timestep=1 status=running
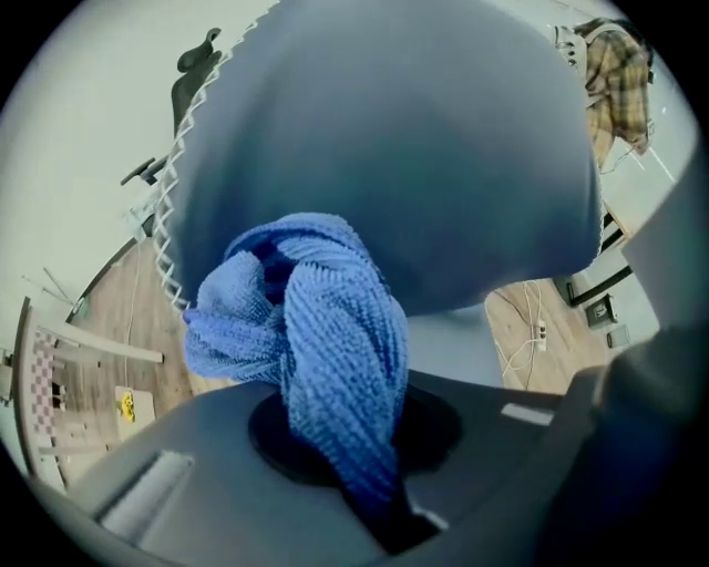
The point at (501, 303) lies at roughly 80.9 centimeters from the camera.
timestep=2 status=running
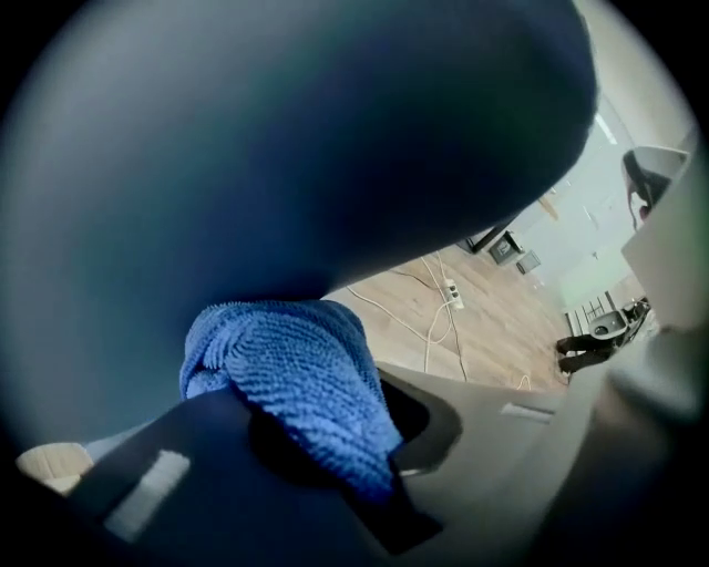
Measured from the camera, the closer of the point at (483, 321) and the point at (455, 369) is the point at (455, 369).
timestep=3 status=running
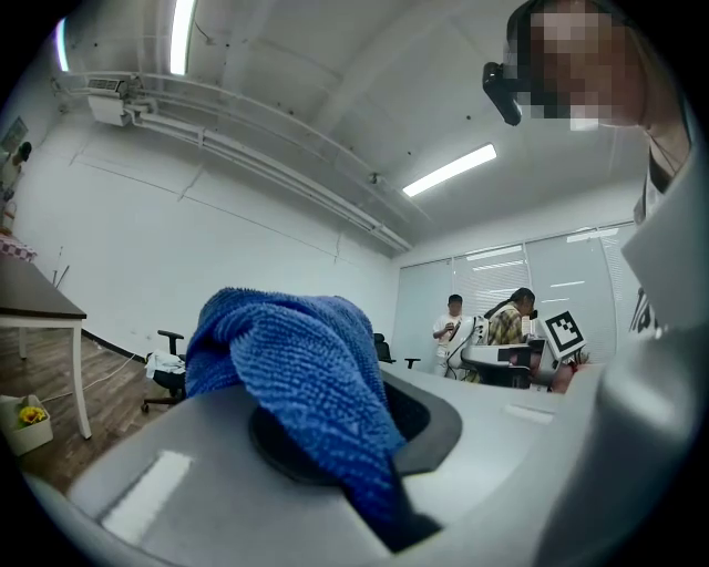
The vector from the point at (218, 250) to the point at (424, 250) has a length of 340.3 centimeters.
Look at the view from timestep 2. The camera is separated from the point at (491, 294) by 116.3 centimeters.
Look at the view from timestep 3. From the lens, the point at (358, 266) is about 313.1 centimeters away.
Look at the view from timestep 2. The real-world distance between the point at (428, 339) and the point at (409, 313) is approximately 16.2 centimeters.
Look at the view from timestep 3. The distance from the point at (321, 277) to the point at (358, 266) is 81.0 centimeters.
